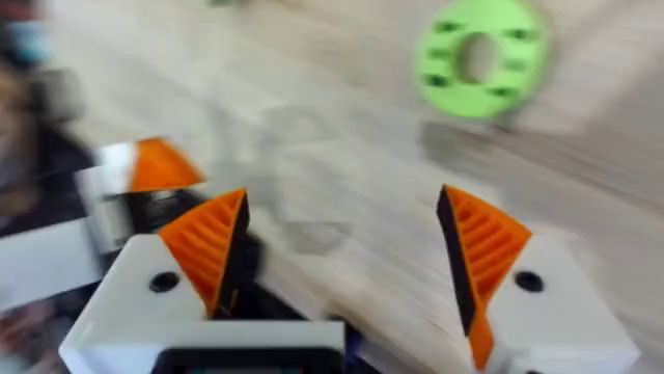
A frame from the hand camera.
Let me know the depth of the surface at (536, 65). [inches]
The depth at the surface at (536, 65) is 10.2 in.
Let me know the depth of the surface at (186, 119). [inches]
The depth at the surface at (186, 119) is 21.2 in.
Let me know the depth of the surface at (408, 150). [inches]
The depth at the surface at (408, 150) is 14.0 in.
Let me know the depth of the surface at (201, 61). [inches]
The depth at the surface at (201, 61) is 19.3 in.
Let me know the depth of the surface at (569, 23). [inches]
The depth at the surface at (569, 23) is 10.2 in.
